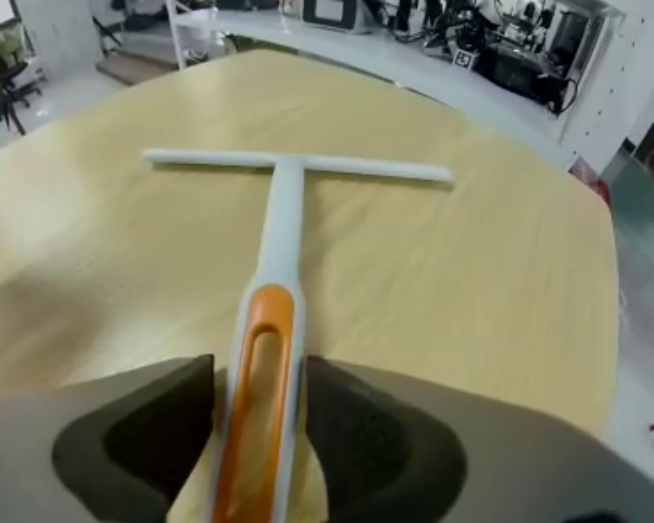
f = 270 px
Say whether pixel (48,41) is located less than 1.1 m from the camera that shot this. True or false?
False.
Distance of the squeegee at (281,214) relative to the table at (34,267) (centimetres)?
My estimate is 16.7 cm.
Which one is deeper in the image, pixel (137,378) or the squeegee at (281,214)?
It would be the squeegee at (281,214).
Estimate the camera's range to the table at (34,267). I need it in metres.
It's about 0.110 m away.
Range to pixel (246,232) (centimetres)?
Around 15.4 cm.
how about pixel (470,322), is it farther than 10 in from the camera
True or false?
False.
